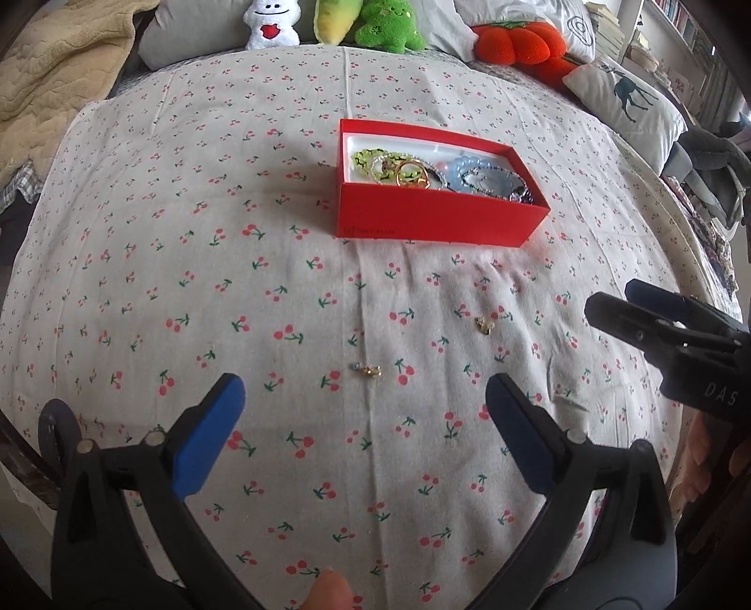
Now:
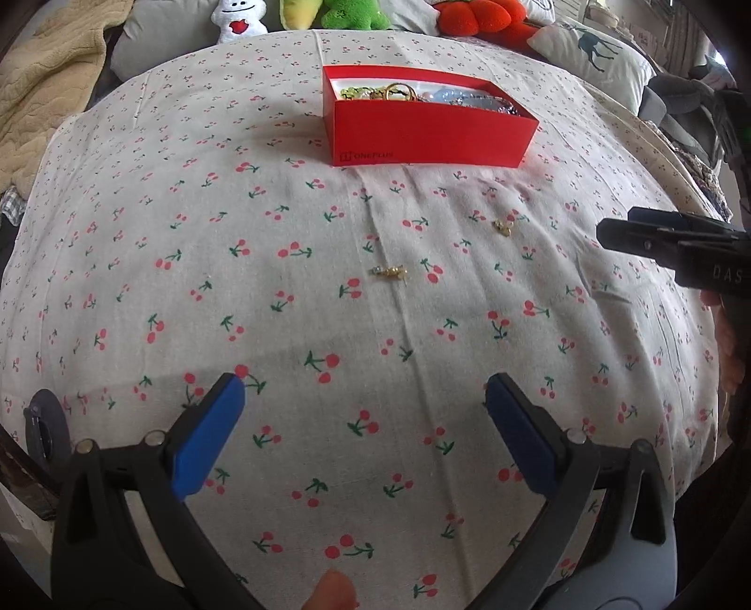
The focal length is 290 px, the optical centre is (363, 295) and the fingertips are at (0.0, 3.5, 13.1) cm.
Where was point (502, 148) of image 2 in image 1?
[507, 231]
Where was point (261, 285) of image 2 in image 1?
[257, 364]
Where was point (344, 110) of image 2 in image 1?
[351, 192]
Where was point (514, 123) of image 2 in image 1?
[523, 211]
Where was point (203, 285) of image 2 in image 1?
[208, 353]
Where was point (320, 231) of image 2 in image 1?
[313, 317]
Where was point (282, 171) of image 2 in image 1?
[286, 244]
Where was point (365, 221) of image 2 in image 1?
[355, 311]
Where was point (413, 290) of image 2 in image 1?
[383, 390]
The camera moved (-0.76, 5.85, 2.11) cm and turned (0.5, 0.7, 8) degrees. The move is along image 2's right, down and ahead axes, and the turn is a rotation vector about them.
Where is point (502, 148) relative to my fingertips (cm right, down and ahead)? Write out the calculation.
Same point in image 1: (507, 231)
Lens distortion: too large to triangulate
Depth ~ 21.0 cm
Right of the camera ~ 12.3 cm
Down from the camera ~ -12.9 cm
From the fingertips = (right, down, depth) - fingertips = (12.3, -12.9, 21.0) - (0.0, 3.5, 13.1) = (12.3, -16.4, 7.9) cm
Between the fingers? no
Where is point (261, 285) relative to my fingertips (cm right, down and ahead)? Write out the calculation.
Same point in image 1: (257, 364)
Lens distortion: too large to triangulate
Depth ~ 14.5 cm
Right of the camera ~ -5.3 cm
Down from the camera ~ -0.5 cm
From the fingertips = (right, down, depth) - fingertips = (-5.3, -0.5, 14.5) - (0.0, 3.5, 13.1) = (-5.3, -4.0, 1.4) cm
Between the fingers? no
